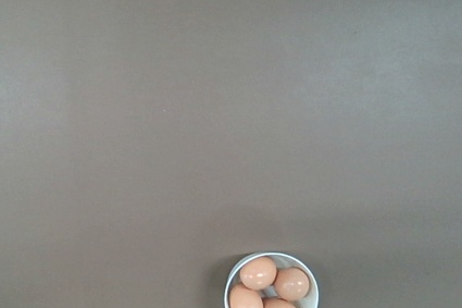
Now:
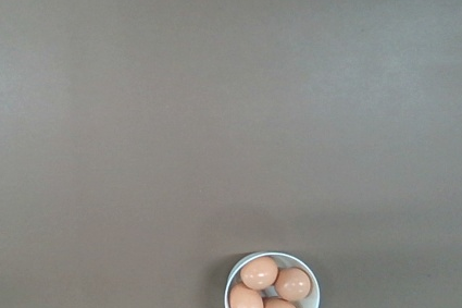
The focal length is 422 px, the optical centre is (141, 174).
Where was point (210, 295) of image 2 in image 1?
[210, 296]
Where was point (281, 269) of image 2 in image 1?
[279, 269]
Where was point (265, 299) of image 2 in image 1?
[265, 299]
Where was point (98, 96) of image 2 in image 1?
[96, 101]
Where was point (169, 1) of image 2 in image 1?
[164, 7]
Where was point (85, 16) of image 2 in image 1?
[82, 24]
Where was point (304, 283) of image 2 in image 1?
[303, 283]
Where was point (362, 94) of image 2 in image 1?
[356, 95]
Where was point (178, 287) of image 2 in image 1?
[179, 289]
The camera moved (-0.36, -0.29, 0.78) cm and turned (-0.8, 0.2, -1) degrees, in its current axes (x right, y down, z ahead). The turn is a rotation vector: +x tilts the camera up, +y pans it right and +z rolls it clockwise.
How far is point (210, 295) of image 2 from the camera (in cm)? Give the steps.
Match in image 1: (210, 296)
Lens distortion: small
Without the rotation = (210, 296) rotated by (0.8, -0.2, 1) degrees = (206, 291)
Parallax in x = 206 − 210 = -4 px, too small to triangulate
Estimated depth ≈ 56.9 cm
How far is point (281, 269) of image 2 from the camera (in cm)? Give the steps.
Match in image 1: (279, 269)
Lens distortion: small
Without the rotation = (279, 269) rotated by (0.8, -0.2, 1) degrees = (275, 265)
Parallax in x = 275 − 281 = -6 px, too small to triangulate
Estimated depth ≈ 53.9 cm
